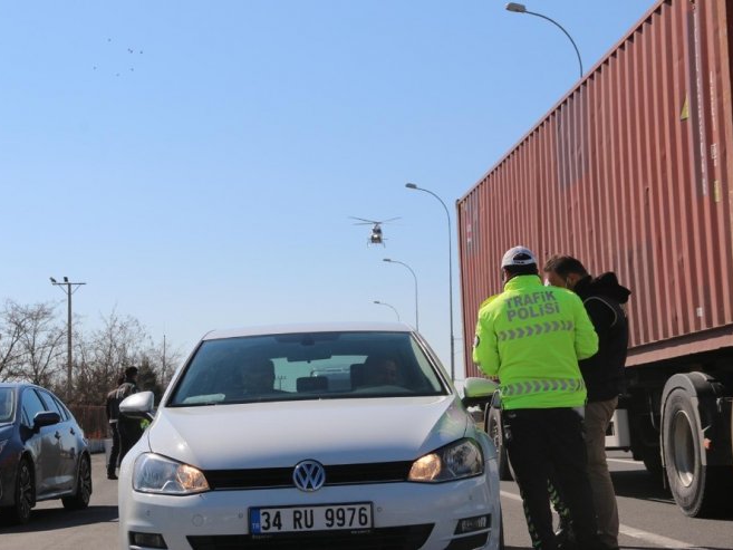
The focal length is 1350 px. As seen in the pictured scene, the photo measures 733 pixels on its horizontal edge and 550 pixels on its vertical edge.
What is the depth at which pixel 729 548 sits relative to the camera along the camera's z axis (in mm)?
8486

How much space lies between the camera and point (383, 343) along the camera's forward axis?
24.4 feet

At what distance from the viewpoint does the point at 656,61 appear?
436 inches

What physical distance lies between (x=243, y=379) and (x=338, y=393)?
0.52 metres

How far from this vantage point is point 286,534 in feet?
18.6

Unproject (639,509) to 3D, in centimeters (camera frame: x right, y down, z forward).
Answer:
(228, 195, 1124)

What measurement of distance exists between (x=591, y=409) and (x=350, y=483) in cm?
291

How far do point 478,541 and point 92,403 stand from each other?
2960 inches

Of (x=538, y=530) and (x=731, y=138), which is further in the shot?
(x=731, y=138)

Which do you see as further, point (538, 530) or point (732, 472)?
point (732, 472)

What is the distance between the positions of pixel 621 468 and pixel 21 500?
27.5 ft

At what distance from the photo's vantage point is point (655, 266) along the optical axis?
11.4 m

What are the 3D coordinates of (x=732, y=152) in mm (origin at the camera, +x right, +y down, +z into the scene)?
(2563, -860, 9454)

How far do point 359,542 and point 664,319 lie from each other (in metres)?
6.11

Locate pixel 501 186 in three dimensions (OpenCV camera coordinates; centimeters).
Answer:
(172, -113, 1725)

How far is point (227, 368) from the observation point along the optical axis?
7.20 m

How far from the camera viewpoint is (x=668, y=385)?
1086 cm

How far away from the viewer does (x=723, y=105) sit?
9579mm

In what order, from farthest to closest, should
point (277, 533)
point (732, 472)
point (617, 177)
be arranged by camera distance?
point (617, 177) > point (732, 472) > point (277, 533)

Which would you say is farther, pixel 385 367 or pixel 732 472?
pixel 732 472

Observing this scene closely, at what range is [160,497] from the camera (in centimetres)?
588

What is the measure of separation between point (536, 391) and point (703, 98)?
389cm

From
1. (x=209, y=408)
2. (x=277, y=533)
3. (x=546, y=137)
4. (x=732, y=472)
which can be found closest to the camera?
(x=277, y=533)
